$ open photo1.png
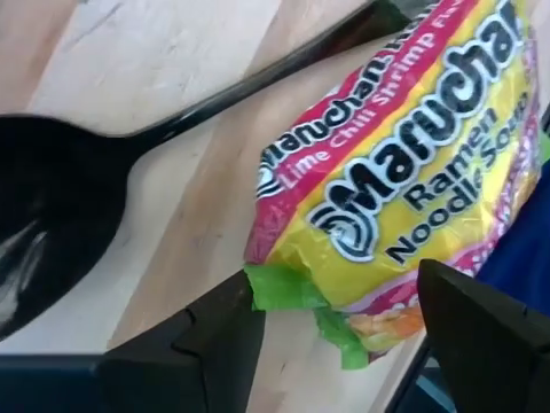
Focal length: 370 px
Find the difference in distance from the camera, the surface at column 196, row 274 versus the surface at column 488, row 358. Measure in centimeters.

5.8

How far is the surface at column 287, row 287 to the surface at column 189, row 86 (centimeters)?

6.1

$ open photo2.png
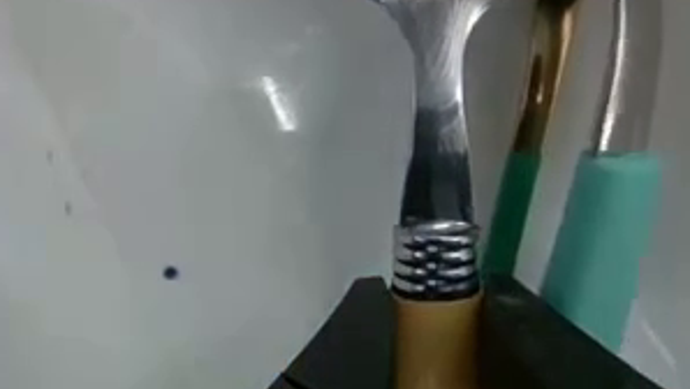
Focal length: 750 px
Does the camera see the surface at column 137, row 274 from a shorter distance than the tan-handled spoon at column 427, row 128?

No.

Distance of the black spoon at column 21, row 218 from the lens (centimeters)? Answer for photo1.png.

8.6

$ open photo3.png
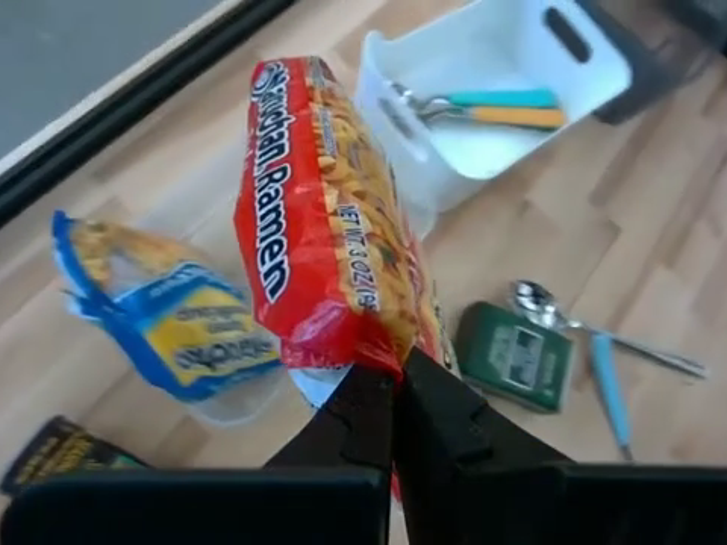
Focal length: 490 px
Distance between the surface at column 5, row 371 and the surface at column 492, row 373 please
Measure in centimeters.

32.7

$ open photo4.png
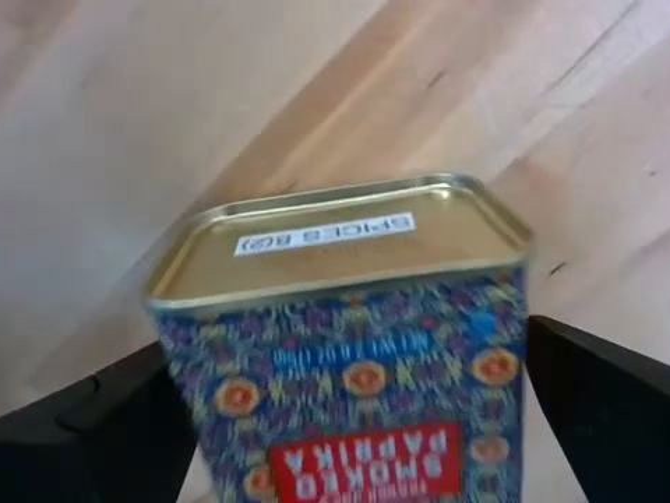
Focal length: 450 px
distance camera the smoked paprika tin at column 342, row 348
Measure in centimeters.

7.4

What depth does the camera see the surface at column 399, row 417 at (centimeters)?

7.9

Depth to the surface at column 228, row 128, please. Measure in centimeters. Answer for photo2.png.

12.8

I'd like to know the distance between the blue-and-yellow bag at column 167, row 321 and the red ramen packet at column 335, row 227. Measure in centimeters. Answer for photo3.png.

17.0

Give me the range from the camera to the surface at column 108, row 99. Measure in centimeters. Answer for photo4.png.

9.6

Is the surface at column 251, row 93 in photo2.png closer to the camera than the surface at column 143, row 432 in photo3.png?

Yes.

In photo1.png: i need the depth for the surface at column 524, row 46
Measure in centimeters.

11.1

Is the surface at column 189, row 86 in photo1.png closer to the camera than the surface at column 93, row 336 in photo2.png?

Yes.

